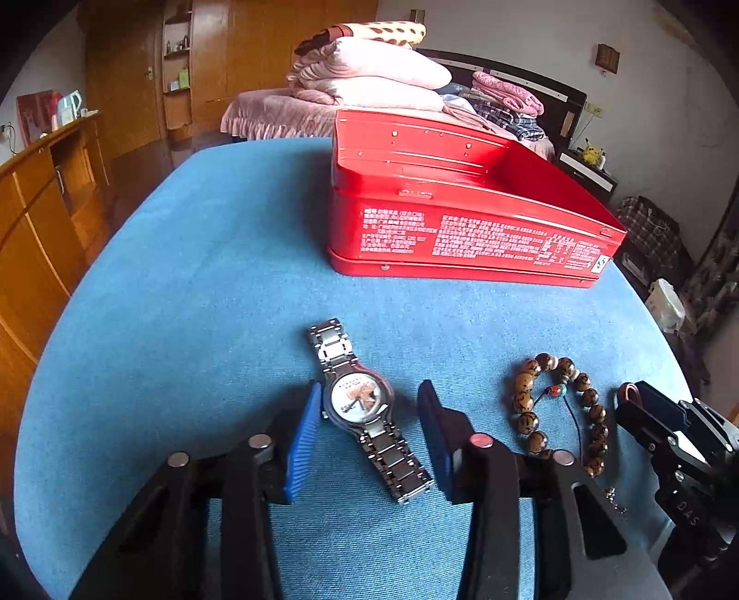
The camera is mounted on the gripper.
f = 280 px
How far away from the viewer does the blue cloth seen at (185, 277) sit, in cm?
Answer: ~16.0 cm
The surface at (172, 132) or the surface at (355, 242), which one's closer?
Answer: the surface at (355, 242)
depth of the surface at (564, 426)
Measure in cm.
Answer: ~11.9 cm
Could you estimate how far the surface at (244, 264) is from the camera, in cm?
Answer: ~17.3 cm
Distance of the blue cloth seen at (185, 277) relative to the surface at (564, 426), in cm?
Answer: ~24.8 cm
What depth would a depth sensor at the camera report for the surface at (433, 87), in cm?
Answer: ~102.0 cm
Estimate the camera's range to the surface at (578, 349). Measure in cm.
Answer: ~15.8 cm
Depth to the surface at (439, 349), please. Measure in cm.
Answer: ~14.7 cm
